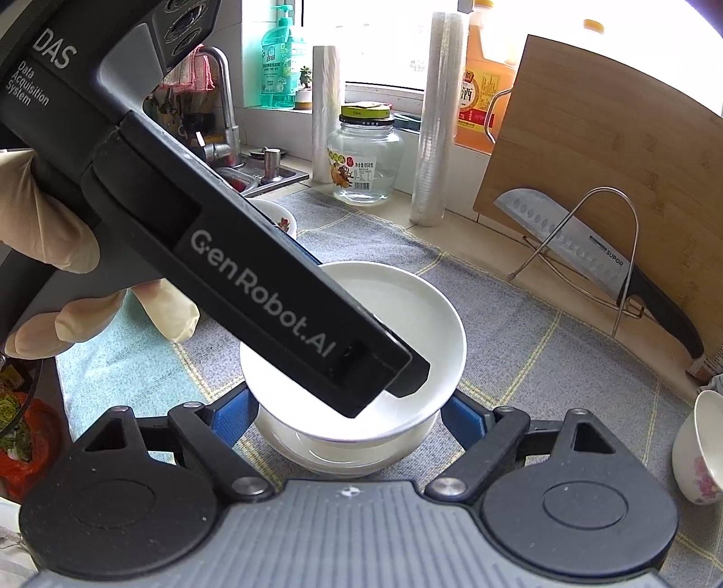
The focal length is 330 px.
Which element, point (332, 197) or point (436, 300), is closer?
point (436, 300)

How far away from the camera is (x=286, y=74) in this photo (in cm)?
63.2

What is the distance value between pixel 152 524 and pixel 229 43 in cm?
99.5

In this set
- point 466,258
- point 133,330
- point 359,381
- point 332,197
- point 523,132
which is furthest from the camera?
point 332,197

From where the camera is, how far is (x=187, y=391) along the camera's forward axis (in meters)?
0.238

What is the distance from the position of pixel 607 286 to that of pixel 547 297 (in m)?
0.076

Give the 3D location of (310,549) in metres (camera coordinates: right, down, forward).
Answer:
(-0.006, 0.035, 0.040)

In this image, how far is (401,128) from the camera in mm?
485

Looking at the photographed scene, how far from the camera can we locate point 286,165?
0.647m

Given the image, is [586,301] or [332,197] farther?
[332,197]

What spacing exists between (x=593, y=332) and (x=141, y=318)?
47.6cm

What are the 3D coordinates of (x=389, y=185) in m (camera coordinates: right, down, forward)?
(0.061, -0.193, 0.492)

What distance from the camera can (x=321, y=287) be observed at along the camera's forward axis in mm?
66

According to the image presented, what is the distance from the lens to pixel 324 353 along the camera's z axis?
6.9 centimetres

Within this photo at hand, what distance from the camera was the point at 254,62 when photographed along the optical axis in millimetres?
662

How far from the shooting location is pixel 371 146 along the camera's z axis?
0.437m
